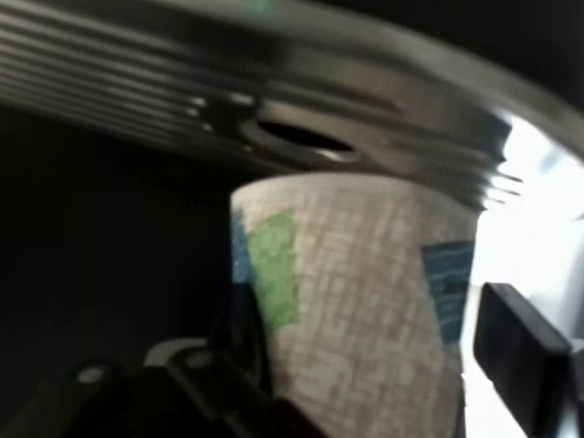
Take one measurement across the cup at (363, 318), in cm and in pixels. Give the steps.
Actual span ~ 5.3 cm
Opposite edges: (232, 312), (461, 324)
Span in pixels = sqrt((461 - 232)**2 + (324 - 312)**2) = 229 px
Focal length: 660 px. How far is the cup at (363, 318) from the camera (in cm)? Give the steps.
Depth = focal length * actual span / span in pixels = 660 * 5.3 / 229 = 15.3 cm
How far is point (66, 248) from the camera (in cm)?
20.2
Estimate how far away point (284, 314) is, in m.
0.148
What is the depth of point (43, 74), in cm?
14.6
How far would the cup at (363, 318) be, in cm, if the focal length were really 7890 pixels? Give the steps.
Depth = focal length * actual span / span in pixels = 7890 * 5.3 / 229 = 182.6 cm
